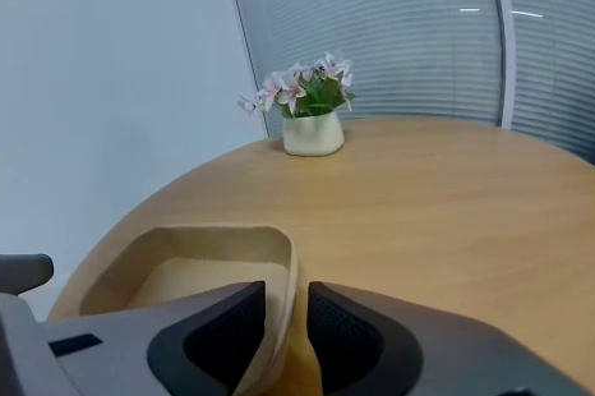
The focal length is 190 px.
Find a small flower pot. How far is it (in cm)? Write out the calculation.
Location: (312, 130)
Opposite edges: (282, 140), (343, 130)
Size in pixels = √((343 − 282)² + (140 − 130)²) = 62 px
Actual size ≈ 12.4 cm
Distance = focal length × actual size ÷ size in pixels = 190 × 12.4 ÷ 62 = 38.0 cm
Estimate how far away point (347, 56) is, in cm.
63.6
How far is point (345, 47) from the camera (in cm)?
62.3
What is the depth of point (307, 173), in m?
0.305
